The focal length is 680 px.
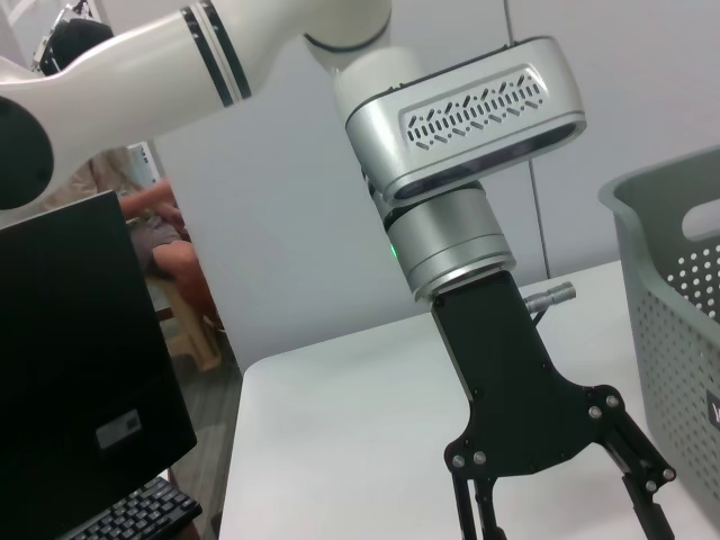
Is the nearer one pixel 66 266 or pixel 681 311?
pixel 681 311

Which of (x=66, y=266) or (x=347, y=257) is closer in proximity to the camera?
(x=66, y=266)

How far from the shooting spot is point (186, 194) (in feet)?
2.47

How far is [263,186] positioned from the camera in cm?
75.1

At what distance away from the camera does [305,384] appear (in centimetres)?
71.1

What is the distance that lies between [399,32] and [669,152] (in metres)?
0.33

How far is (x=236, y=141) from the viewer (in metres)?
0.73

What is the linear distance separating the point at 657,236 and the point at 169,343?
2.27 metres

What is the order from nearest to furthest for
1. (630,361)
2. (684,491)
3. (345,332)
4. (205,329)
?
(684,491) → (630,361) → (345,332) → (205,329)

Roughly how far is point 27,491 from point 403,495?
442 mm

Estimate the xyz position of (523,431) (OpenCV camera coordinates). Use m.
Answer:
(0.076, 0.077, 0.334)

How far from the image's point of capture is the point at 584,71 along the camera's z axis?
0.73m

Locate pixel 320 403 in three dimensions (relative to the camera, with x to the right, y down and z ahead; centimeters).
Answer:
(-4.6, 12.7, 66.9)

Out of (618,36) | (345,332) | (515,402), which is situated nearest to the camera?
(515,402)

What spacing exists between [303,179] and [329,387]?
0.752 feet

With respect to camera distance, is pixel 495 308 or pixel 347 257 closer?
pixel 495 308

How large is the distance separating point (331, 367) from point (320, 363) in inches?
0.70

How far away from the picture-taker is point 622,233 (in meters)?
0.43

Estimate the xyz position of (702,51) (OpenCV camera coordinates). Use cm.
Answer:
(35.5, -23.6, 72.9)

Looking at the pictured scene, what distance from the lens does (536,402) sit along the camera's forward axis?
334mm

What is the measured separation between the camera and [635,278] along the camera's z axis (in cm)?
43.4

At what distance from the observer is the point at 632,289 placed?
44.8 centimetres

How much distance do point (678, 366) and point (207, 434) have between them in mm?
1901
